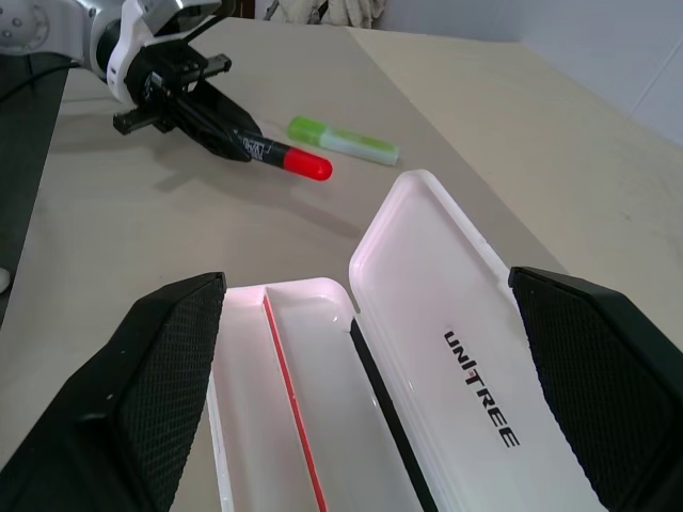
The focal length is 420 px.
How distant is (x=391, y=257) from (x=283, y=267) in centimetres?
9.4

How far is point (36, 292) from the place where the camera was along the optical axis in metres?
0.247

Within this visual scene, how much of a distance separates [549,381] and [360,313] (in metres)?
0.174

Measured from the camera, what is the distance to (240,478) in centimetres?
19.7

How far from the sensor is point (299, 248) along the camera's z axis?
0.321 metres

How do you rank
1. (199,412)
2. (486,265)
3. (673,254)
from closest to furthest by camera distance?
(199,412) → (486,265) → (673,254)

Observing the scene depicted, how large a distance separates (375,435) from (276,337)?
0.251 ft

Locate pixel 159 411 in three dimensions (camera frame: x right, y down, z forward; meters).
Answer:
(-0.028, 0.025, 0.066)

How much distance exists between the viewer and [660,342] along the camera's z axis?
65 millimetres

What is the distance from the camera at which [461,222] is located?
0.635 ft

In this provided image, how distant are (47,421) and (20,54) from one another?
0.361m

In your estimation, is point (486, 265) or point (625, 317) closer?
point (625, 317)

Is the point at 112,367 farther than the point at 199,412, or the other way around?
the point at 199,412

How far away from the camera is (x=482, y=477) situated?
17.9cm

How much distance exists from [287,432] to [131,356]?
171 mm

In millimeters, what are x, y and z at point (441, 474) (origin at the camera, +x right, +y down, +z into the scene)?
(49, 102, 195)

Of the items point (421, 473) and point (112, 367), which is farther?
point (421, 473)

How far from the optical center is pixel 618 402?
0.214 ft

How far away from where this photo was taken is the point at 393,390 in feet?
0.730

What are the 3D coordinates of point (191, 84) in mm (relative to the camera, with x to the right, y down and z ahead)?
(-114, -135, 330)

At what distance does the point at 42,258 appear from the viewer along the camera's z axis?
26.6 cm

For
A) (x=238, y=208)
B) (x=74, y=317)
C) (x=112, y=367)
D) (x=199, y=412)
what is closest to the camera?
(x=112, y=367)

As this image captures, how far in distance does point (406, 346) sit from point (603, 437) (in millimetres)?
161
